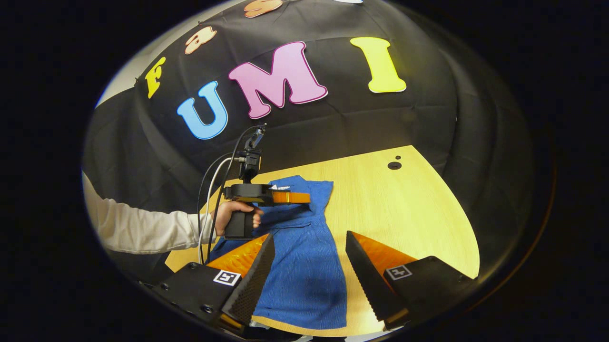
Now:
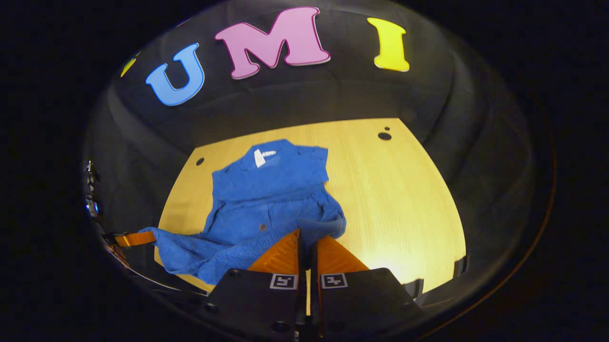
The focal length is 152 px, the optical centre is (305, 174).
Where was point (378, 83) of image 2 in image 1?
[379, 110]
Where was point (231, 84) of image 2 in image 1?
[250, 123]
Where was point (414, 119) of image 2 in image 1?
[426, 142]
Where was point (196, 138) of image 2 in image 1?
[226, 173]
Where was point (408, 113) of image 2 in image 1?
[419, 136]
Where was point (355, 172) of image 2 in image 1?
[359, 203]
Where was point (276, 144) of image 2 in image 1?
[290, 179]
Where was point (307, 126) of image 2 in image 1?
[322, 162]
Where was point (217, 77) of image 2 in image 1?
[238, 116]
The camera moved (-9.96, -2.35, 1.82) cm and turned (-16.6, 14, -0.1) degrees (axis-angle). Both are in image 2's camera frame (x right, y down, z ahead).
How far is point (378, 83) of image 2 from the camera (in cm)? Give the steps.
In image 1: (379, 110)
Lens distortion: too large to triangulate
Depth by eye ≈ 43.5 cm
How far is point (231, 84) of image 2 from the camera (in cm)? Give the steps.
In image 1: (250, 123)
Lens distortion: too large to triangulate
Depth by eye ≈ 43.7 cm
